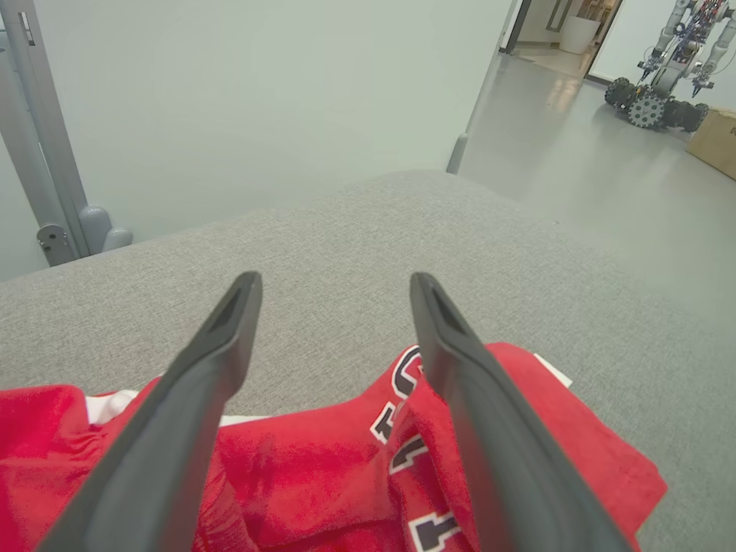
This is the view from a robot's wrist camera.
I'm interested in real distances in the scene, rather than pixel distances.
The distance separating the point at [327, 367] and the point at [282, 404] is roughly four centimetres.
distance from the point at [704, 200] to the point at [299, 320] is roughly two hundred fifteen centimetres
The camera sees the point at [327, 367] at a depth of twenty-three centimetres.
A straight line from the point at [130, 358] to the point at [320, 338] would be eleven centimetres long.
